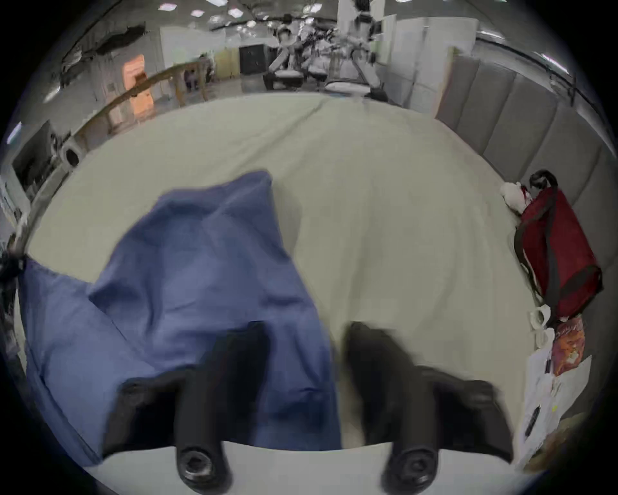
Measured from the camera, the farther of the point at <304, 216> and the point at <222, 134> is the point at <222, 134>.
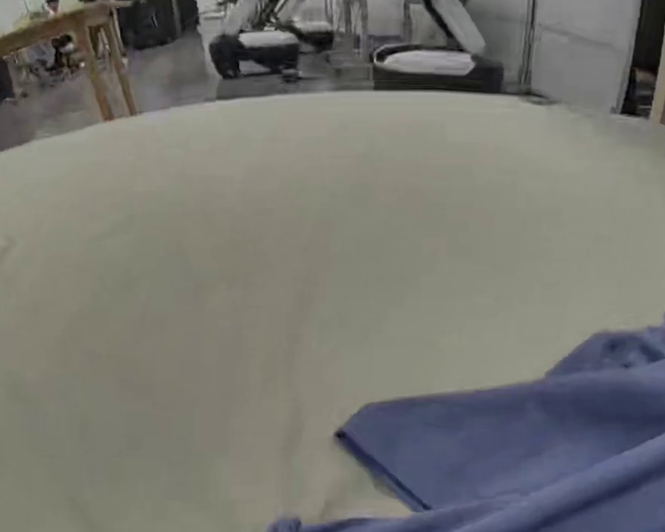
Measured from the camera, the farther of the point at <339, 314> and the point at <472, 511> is the point at <339, 314>.
